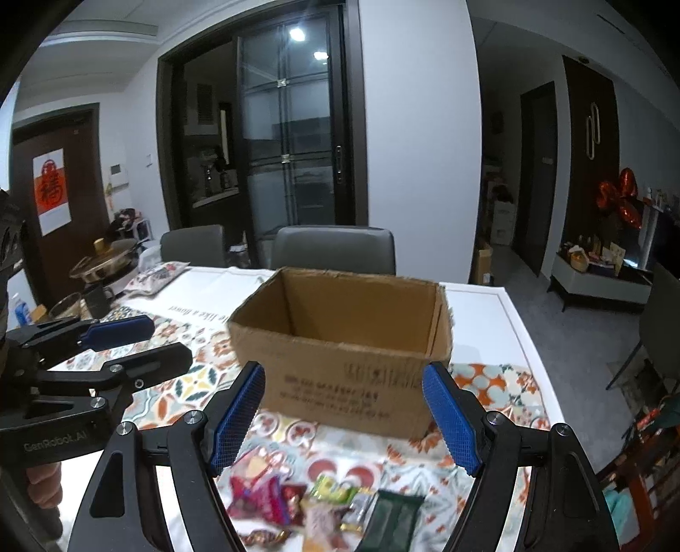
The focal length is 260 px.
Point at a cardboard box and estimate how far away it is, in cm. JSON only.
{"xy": [338, 353], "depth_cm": 22.9}
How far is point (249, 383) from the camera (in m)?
0.100
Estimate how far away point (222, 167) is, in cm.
286.2
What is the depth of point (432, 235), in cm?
134.3
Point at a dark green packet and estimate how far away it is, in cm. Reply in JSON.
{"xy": [400, 514], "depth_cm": 19.2}
